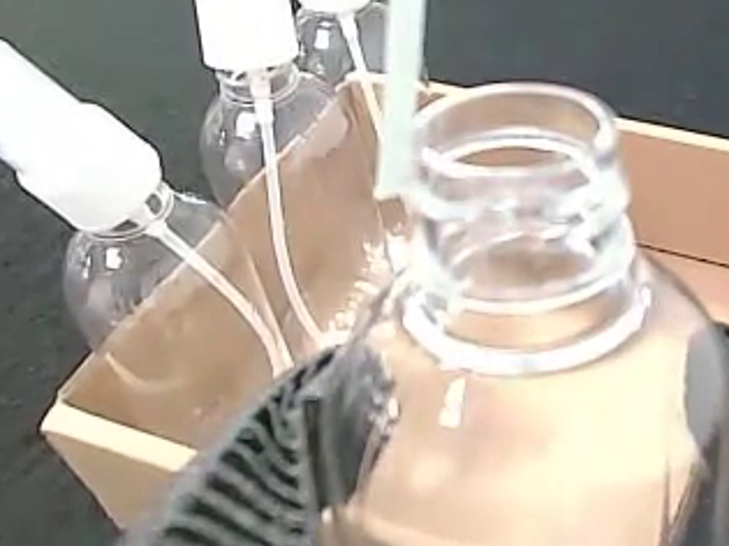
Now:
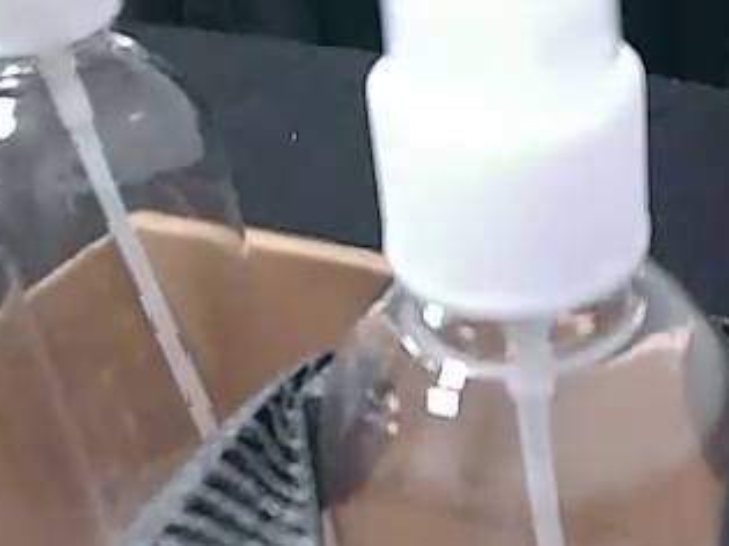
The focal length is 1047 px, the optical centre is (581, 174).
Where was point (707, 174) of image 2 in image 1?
[693, 23]
